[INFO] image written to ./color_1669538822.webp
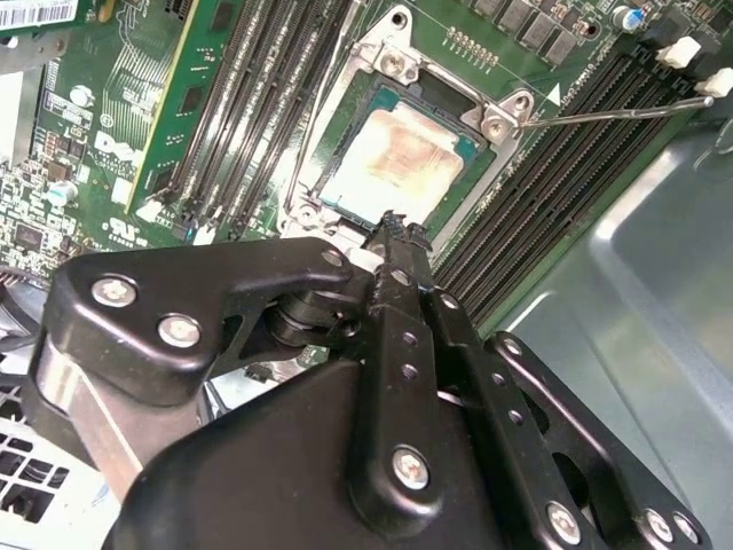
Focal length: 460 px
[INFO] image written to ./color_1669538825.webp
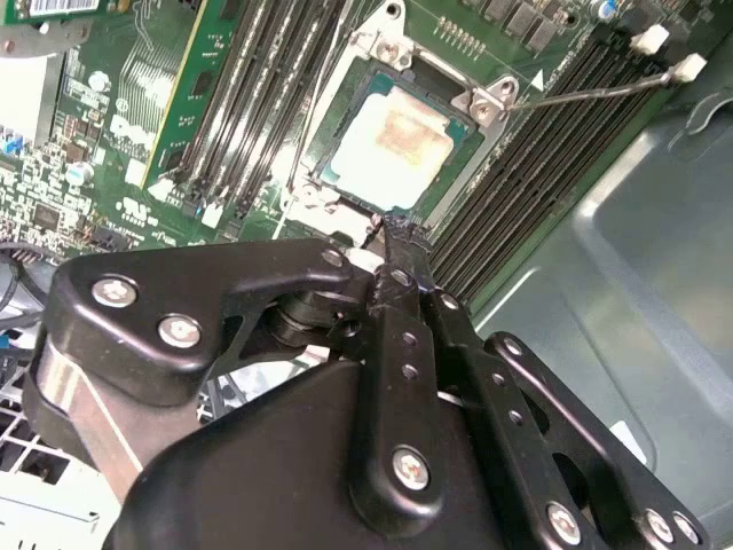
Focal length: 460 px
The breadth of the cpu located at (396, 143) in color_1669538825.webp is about 1.7 in.
